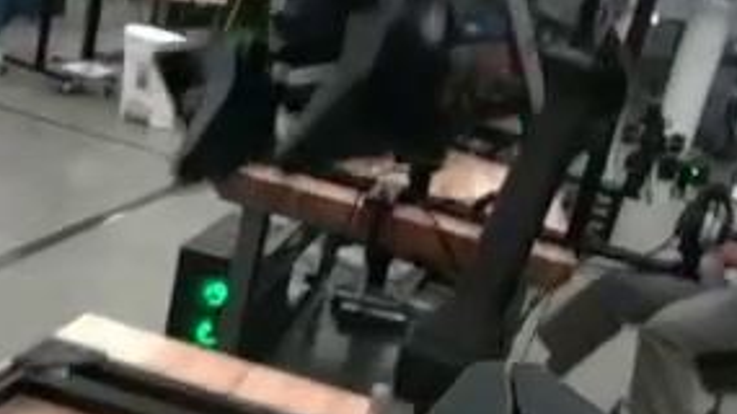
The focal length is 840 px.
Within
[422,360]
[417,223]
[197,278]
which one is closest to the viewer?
[422,360]

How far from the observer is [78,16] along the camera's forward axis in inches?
224.38

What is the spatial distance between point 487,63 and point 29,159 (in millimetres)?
4534

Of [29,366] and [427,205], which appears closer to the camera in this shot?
[29,366]

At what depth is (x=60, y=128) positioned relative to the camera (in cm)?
519.3

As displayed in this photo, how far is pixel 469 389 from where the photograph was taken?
0.09 metres

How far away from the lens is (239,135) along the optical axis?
0.37 meters

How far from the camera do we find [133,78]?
5.49 metres

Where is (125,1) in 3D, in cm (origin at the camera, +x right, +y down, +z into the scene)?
(-155.5, -132.1, 563.8)

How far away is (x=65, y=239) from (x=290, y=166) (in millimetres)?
3408

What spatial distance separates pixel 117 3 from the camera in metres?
5.67

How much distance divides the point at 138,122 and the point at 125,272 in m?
2.47

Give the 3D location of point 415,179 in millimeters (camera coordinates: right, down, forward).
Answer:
(109, -59, 1901)

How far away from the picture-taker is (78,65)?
572.4 cm

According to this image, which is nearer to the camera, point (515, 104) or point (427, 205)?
point (515, 104)

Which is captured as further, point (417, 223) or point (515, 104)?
point (417, 223)

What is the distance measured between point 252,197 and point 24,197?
97.86 inches

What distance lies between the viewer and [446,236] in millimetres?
1726

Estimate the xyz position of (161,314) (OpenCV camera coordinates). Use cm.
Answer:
(-72.5, 38.3, 301.7)

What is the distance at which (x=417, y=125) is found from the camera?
0.35 metres

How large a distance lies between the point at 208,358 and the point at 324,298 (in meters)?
1.94

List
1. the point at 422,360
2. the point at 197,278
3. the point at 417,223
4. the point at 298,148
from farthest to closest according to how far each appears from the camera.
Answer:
1. the point at 197,278
2. the point at 417,223
3. the point at 422,360
4. the point at 298,148

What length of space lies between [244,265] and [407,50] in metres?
1.63
